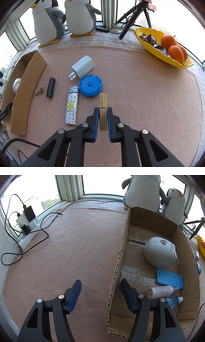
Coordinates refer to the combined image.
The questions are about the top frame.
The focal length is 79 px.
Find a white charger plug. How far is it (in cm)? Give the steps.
Pixel: (82, 67)
Endpoints: (69, 77), (92, 59)
Apparent size = √((92 − 69)² + (77 − 59)²) = 29 px
Real size ≈ 6.3 cm
Depth = focal length × real size ÷ apparent size = 79 × 6.3 ÷ 29 = 17.2 cm
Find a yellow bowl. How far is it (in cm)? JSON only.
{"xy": [160, 54], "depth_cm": 15.8}
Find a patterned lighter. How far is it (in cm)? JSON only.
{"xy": [71, 106], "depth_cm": 14.8}
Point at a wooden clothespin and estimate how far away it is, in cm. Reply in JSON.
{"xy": [103, 102], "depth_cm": 12.6}
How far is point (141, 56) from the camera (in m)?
0.211
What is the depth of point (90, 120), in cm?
8.7
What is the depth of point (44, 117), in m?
0.148
